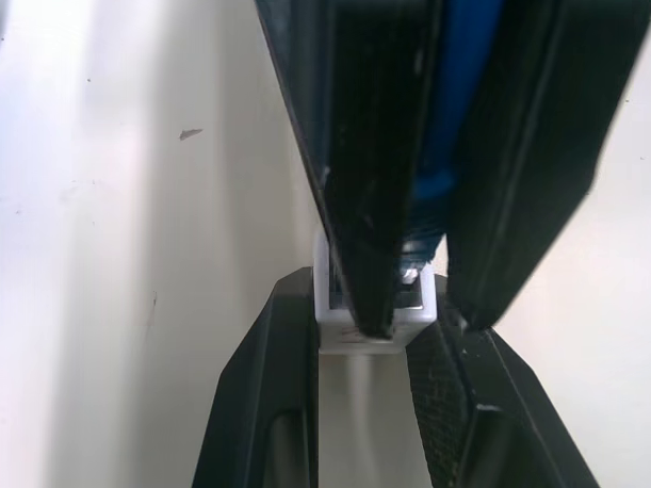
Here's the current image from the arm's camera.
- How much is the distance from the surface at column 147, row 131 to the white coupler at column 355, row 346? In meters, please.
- My estimate is 0.085 meters.
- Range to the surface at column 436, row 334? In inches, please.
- That's 2.8 inches.
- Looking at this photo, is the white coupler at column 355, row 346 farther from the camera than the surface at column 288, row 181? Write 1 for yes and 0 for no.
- 0
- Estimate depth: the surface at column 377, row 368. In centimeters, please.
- Maybe 9.7 centimeters.
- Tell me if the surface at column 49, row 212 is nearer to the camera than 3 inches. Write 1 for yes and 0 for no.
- 0
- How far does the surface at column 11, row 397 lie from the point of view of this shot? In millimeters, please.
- The camera is 95 millimeters from the surface at column 11, row 397.
